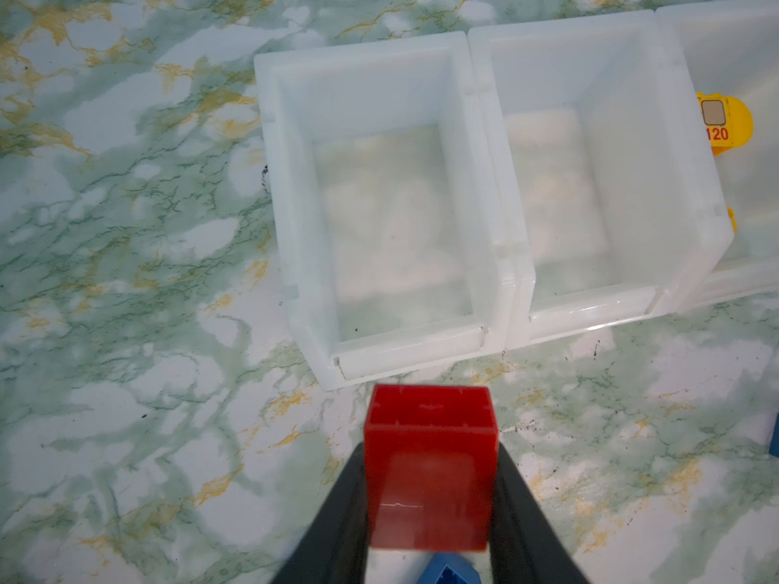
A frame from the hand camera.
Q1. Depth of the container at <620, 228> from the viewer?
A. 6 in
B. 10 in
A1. B

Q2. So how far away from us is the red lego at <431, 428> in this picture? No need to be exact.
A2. 3 in

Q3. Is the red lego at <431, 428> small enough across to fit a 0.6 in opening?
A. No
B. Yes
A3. A

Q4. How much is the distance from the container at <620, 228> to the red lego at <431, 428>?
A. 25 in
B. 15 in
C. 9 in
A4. C

